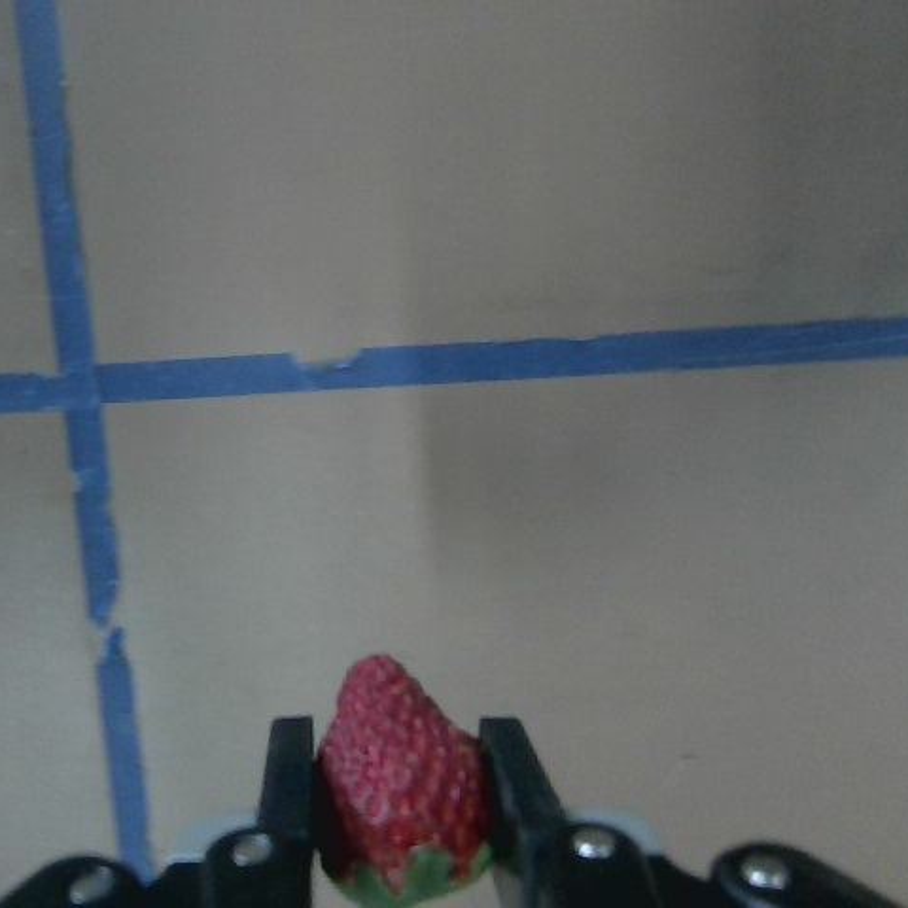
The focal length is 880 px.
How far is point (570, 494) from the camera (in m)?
0.222
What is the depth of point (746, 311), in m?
0.213
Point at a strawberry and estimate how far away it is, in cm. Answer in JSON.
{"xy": [400, 767], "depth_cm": 13.3}
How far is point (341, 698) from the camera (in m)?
0.150
